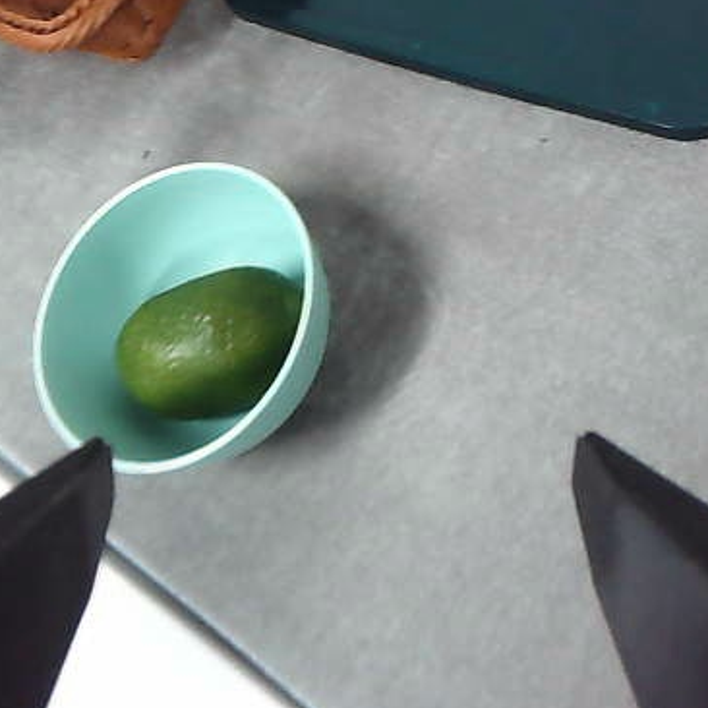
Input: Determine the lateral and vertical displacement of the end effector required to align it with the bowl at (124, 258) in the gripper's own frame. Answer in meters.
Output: Left 0.092 meters and down 0.062 meters
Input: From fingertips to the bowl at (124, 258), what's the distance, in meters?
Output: About 0.262 meters
